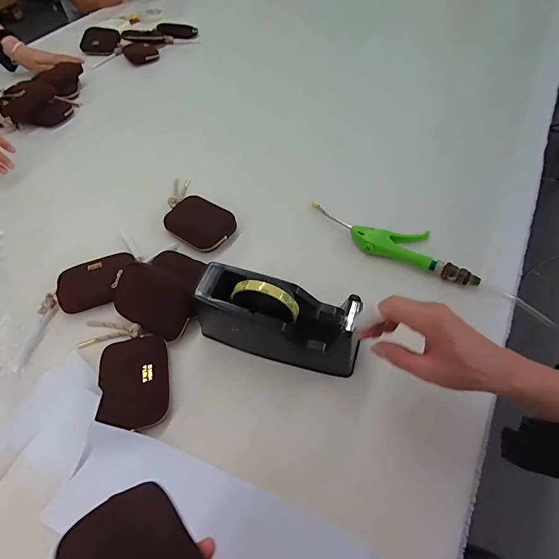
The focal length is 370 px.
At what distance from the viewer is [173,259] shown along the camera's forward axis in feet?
1.759

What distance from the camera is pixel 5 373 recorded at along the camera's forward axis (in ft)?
1.566

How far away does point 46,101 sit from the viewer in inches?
33.07

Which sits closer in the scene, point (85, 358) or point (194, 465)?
point (194, 465)

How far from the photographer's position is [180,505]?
0.386 meters

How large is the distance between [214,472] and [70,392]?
0.687 ft

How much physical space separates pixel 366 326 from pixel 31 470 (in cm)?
39.9

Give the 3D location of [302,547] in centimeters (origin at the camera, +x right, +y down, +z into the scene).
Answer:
(2.3, 27.3, 37.8)

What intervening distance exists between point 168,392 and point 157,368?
0.108 feet

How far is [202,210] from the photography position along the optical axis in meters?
0.606

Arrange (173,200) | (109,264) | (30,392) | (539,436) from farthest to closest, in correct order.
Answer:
(173,200)
(109,264)
(30,392)
(539,436)

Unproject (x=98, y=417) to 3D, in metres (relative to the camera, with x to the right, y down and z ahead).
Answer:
(-0.203, 0.155, 0.416)

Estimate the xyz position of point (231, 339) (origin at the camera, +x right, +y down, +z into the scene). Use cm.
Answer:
(-6.2, 7.9, 48.5)

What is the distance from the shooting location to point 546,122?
1.873ft

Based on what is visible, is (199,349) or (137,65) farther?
(137,65)

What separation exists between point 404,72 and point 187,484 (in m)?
1.333

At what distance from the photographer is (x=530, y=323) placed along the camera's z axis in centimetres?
50.2

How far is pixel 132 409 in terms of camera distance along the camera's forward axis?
1.404ft

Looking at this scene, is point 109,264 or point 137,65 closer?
point 109,264

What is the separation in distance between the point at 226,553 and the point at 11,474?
25.2 centimetres

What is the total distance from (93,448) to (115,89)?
0.844m

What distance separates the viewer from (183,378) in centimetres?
46.5

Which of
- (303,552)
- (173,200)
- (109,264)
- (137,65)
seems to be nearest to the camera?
(303,552)
